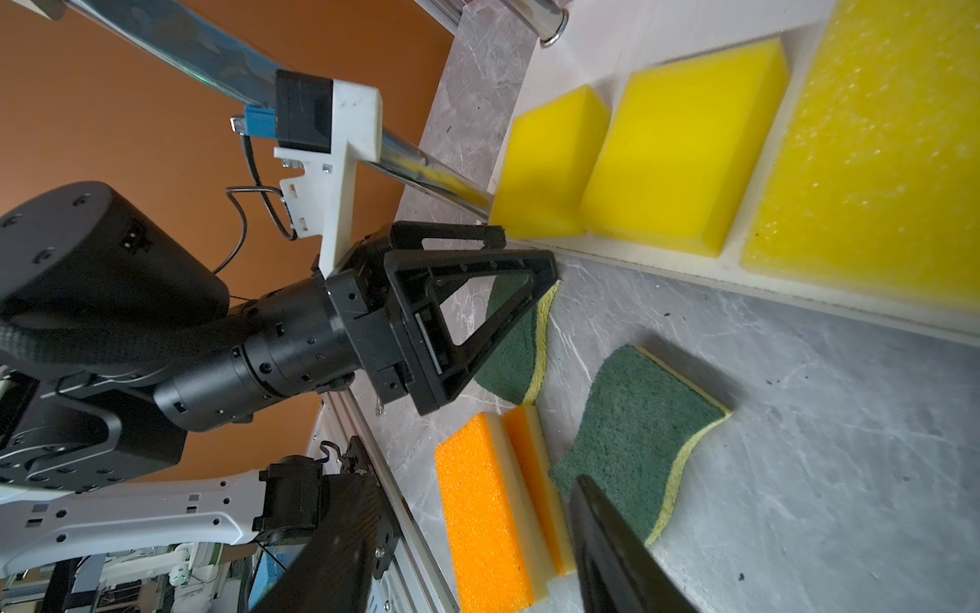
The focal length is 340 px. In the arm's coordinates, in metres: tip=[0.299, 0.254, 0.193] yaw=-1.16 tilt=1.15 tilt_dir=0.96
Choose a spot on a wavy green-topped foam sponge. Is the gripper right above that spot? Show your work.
Wavy green-topped foam sponge: pixel (648, 416)
Where the gripper would land: (707, 473)
Error right in the picture ≈ -0.017 m
Error up in the picture ≈ 0.030 m
Picture right, in the arm's axes = (cos(yaw), sin(yaw)) = (cos(-1.16), sin(-1.16)) = (0.399, -0.917)
Picture up, in the arm's axes = (-sin(yaw), cos(yaw)) = (0.917, 0.399)
Move = error right · picture right + error up · picture up = -0.017 · (0.399, -0.917) + 0.030 · (0.917, 0.399) = (0.021, 0.028) m
Target = tip + move = (0.299, 0.254) + (0.021, 0.028) = (0.320, 0.282) m
Distance to move = √(0.021² + 0.028²) = 0.035 m
Lined up (within 0.02 m)? 0.035 ≥ 0.02, so no
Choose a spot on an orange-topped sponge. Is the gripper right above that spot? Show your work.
Orange-topped sponge: pixel (501, 560)
Where the gripper would land: (707, 473)
Error right in the picture ≈ -0.115 m
Error up in the picture ≈ -0.048 m
Picture right, in the arm's axes = (cos(yaw), sin(yaw)) = (cos(-1.16), sin(-1.16)) = (0.399, -0.917)
Picture up, in the arm's axes = (-sin(yaw), cos(yaw)) = (0.917, 0.399)
Move = error right · picture right + error up · picture up = -0.115 · (0.399, -0.917) + (-0.048) · (0.917, 0.399) = (-0.090, 0.086) m
Target = tip + move = (0.299, 0.254) + (-0.090, 0.086) = (0.209, 0.340) m
Distance to move = √((-0.090)² + 0.086²) = 0.124 m
Lined up (within 0.02 m)? 0.124 ≥ 0.02, so no
